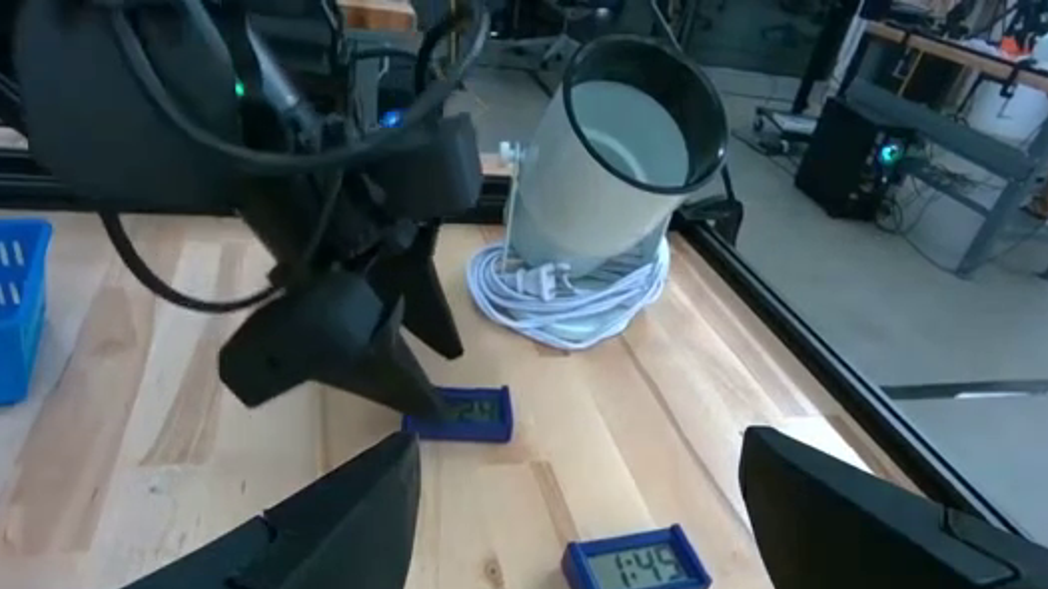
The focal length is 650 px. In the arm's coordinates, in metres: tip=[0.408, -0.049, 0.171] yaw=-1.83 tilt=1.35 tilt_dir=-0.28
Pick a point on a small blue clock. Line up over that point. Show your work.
Small blue clock: pixel (633, 576)
Spot straight below the gripper: below the picture
Offset right in the picture ≈ 0.055 m
Offset up in the picture ≈ 0.115 m
Picture right, in the arm's axes = (cos(yaw), sin(yaw)) = (cos(-1.83), sin(-1.83)) = (-0.256, -0.967)
Picture up, in the arm's axes = (-sin(yaw), cos(yaw)) = (0.967, -0.256)
Move = offset right × picture right + offset up × picture up = 0.055 × (-0.256, -0.967) + 0.115 × (0.967, -0.256) = (0.097, -0.083) m
New position = tip + move = (0.408, -0.049) + (0.097, -0.083) = (0.505, -0.132) m
Length of the move = √(0.097² + (-0.083)²) = 0.128 m
Already lined up (within 0.02 m)? 0.128 ≥ 0.02, so no
